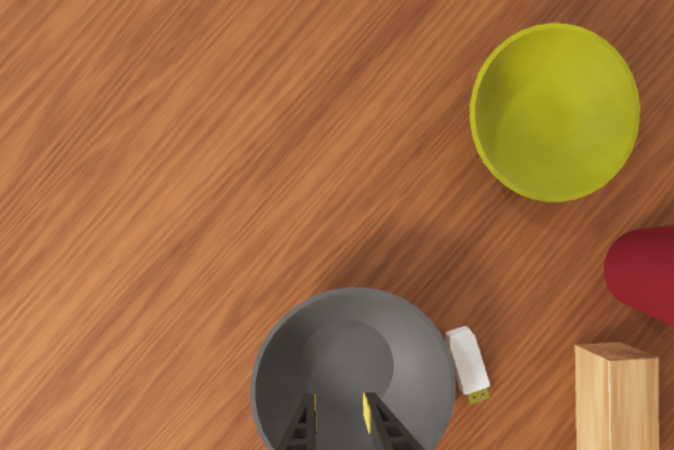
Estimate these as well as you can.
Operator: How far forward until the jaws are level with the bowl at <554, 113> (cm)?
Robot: About 8.9 centimetres.
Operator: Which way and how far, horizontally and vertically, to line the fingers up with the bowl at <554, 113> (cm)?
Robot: Right: 15.3 centimetres, up: 15.2 centimetres.
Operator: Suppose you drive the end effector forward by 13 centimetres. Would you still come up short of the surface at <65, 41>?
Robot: No.
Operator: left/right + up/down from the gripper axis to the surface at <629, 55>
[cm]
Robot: Right: 20.8 centimetres, up: 19.3 centimetres.
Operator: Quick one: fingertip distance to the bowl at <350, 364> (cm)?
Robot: About 8.8 centimetres.
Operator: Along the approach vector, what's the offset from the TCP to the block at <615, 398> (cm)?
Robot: About 6.8 centimetres.
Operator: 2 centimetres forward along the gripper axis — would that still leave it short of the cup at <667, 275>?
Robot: Yes.
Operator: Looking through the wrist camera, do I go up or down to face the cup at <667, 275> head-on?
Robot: Up.
